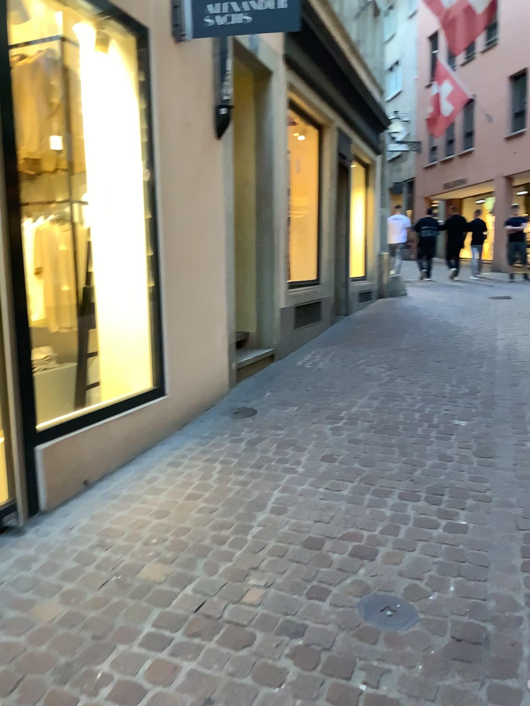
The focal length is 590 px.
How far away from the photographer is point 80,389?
3885 millimetres

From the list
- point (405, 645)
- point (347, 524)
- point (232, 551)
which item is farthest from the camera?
point (347, 524)

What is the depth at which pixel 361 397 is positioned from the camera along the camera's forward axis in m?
4.54

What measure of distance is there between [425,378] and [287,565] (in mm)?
3078

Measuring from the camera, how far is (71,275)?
4.27 m

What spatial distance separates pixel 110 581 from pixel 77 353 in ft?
6.53

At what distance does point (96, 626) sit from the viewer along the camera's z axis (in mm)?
1897

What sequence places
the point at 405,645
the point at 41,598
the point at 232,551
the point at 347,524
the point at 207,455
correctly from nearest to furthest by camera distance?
the point at 405,645
the point at 41,598
the point at 232,551
the point at 347,524
the point at 207,455

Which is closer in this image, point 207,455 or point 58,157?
point 207,455

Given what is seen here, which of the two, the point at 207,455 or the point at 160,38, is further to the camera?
the point at 160,38

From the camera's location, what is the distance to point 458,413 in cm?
403

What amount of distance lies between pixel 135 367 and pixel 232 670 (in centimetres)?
233

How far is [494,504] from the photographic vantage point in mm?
2697

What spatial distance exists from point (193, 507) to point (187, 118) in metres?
2.66

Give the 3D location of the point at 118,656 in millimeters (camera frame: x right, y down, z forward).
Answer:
(-434, 931, 1758)

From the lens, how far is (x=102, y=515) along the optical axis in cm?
268

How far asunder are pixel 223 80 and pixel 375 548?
352 centimetres

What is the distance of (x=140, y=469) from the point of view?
10.6ft

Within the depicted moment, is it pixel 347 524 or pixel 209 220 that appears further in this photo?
pixel 209 220

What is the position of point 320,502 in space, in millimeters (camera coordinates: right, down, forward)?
(267, 742, 2783)

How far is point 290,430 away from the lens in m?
3.88

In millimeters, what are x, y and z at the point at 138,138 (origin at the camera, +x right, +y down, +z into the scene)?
(-756, -1246, 3531)

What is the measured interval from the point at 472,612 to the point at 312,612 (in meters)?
0.53
